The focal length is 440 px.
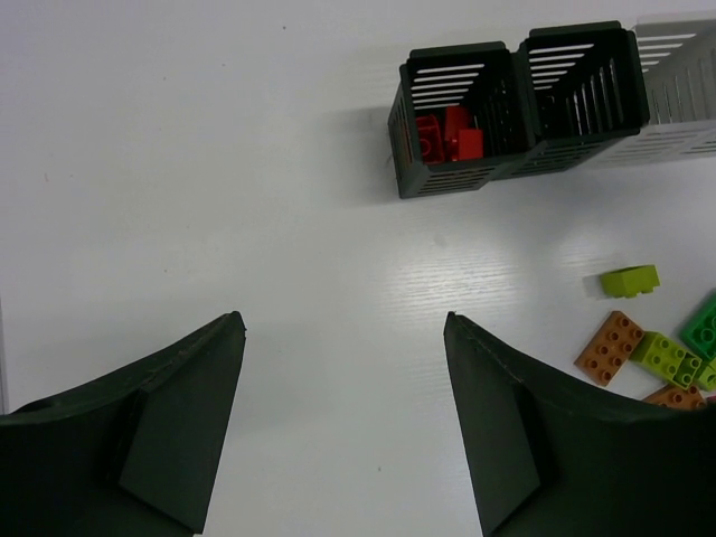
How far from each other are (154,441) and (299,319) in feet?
0.980

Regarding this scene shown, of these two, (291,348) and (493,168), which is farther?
(291,348)

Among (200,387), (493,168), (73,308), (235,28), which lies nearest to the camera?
(200,387)

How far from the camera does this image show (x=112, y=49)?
393 mm

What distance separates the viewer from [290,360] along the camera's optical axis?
38.1 cm

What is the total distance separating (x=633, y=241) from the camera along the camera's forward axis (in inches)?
16.11

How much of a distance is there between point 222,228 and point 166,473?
31.7 cm

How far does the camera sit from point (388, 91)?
40.6cm

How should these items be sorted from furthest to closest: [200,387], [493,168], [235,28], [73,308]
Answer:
[235,28] > [73,308] > [493,168] > [200,387]

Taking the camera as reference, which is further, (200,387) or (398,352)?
(398,352)

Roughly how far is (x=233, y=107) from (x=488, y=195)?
0.246 metres

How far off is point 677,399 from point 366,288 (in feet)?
0.978

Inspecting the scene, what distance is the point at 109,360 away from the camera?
37.3cm

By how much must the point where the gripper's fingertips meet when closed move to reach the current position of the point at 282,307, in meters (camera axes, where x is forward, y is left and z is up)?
(0.235, 0.063, -0.015)

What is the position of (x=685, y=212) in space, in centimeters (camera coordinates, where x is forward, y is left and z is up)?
(41.5, -30.9, 5.5)

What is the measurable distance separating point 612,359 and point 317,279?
0.894 ft

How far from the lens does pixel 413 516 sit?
37.7cm

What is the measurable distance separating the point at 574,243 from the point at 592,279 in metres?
0.037

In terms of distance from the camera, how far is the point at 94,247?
37.9 cm

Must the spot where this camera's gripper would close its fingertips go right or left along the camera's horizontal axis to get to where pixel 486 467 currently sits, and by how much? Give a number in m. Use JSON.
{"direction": "right", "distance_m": 0.037}

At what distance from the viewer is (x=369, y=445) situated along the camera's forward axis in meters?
0.380

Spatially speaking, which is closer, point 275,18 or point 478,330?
point 478,330

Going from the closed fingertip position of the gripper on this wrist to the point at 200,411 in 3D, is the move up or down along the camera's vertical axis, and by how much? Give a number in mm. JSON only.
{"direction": "down", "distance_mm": 18}

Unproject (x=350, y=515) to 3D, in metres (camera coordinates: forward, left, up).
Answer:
(0.374, 0.010, -0.211)

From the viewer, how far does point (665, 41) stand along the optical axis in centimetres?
33.9

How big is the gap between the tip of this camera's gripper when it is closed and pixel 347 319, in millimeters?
239

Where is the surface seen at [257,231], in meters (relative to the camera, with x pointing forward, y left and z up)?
(0.389, 0.093, 0.034)
